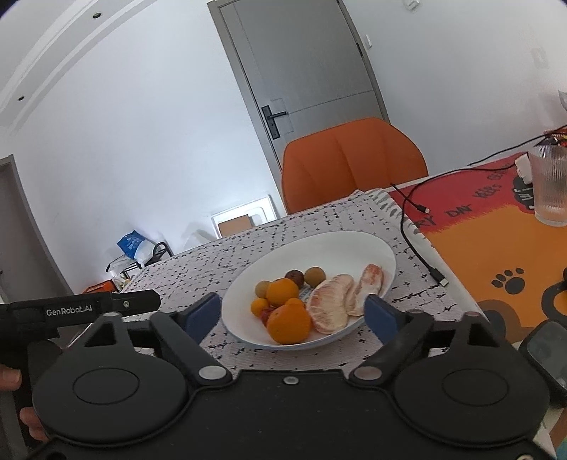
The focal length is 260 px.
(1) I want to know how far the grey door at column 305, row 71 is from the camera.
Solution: 58.8 in.
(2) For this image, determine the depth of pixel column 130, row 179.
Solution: 69.6 in.
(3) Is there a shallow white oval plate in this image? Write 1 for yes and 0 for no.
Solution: 1
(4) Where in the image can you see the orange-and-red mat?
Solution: column 496, row 244
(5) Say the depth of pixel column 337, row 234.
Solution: 14.1 in.
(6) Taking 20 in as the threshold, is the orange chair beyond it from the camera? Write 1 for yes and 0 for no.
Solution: 1
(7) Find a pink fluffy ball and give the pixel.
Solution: Not found.
